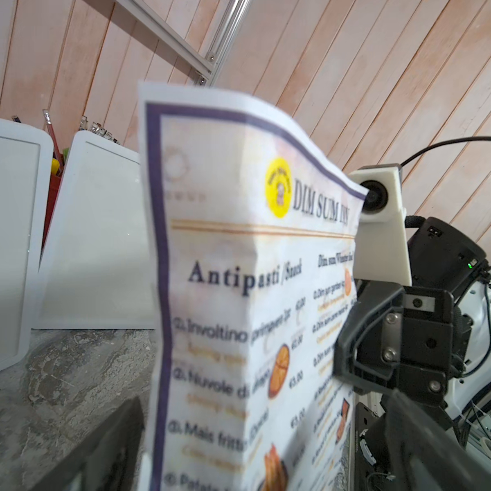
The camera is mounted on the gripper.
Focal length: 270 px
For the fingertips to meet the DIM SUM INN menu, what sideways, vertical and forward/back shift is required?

left by 0.2 centimeters, up by 6.9 centimeters, back by 0.6 centimeters

